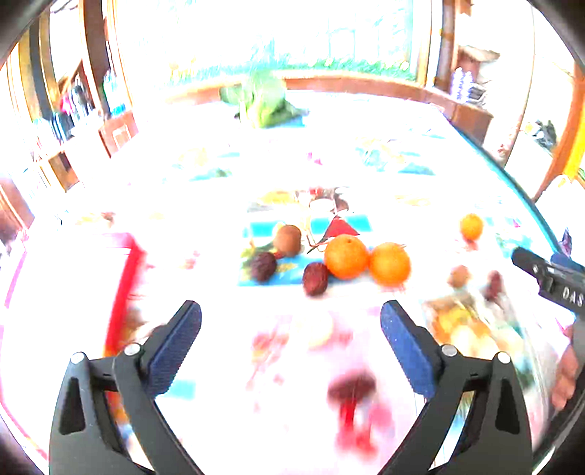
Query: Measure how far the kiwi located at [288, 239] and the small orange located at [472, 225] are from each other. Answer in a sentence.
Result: Going straight from the kiwi located at [288, 239] to the small orange located at [472, 225] covers 0.192 metres.
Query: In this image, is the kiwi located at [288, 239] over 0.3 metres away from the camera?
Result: no
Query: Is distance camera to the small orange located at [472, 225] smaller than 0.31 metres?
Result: yes
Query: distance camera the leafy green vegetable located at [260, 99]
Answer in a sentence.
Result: The camera sees the leafy green vegetable located at [260, 99] at a depth of 0.326 metres.
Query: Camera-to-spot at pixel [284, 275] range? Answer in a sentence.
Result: The spot at pixel [284, 275] lies at roughly 0.175 metres from the camera.
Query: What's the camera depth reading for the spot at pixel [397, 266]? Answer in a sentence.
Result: The estimated depth of the spot at pixel [397, 266] from the camera is 0.145 metres.
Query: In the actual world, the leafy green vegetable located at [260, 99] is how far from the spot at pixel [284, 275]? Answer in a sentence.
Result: The vector from the leafy green vegetable located at [260, 99] to the spot at pixel [284, 275] has a length of 0.311 metres.
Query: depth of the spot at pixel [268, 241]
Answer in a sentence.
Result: From where the picture was taken, the spot at pixel [268, 241] is about 0.198 metres away.
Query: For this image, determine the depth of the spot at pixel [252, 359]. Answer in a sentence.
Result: In camera coordinates, the spot at pixel [252, 359] has a depth of 0.133 metres.
